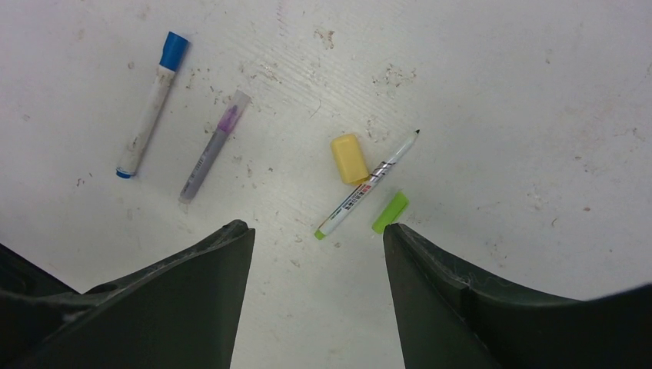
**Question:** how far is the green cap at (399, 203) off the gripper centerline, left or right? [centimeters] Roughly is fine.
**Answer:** With respect to the gripper tips, the lateral displacement of the green cap at (399, 203) is 7 centimeters to the right.

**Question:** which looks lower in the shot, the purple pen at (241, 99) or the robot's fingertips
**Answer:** The robot's fingertips are lower in the shot.

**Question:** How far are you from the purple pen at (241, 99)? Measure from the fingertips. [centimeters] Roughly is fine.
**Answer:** From the end effector fingertips to the purple pen at (241, 99) it is 19 centimeters.

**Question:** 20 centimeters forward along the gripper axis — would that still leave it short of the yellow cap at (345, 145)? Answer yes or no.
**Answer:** No.

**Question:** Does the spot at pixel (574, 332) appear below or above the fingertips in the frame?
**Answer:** In the frame, the spot at pixel (574, 332) is below the fingertips.

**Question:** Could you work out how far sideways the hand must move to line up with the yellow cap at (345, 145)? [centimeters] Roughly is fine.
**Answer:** Relative to the jaws, the side-to-side position of the yellow cap at (345, 145) is 2 centimeters to the right.

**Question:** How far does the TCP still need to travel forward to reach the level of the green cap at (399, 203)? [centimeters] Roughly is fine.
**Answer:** For the fingertips to be even with the green cap at (399, 203), the arm must advance 9 centimeters.

